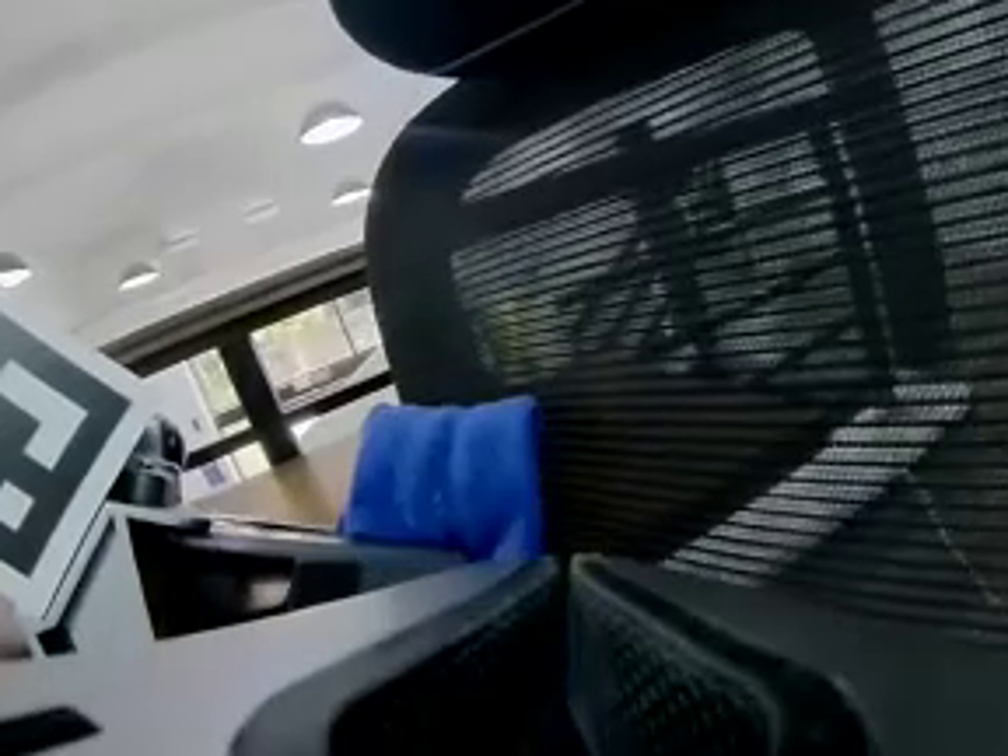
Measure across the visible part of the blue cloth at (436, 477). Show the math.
Physical span ≈ 6.9 cm
Opposite edges: (355, 477), (537, 477)
Span in the image = 537 - 355 = 182 px
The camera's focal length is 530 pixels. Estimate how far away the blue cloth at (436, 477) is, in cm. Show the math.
Distance = focal length × physical span / span in the image = 530 × 6.9 / 182 = 20.1 cm
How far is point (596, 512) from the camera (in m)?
0.198
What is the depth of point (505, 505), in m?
0.189
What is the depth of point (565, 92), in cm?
18.2
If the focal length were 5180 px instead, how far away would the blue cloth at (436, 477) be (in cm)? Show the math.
Distance = focal length × physical span / span in the image = 5180 × 6.9 / 182 = 196.4 cm
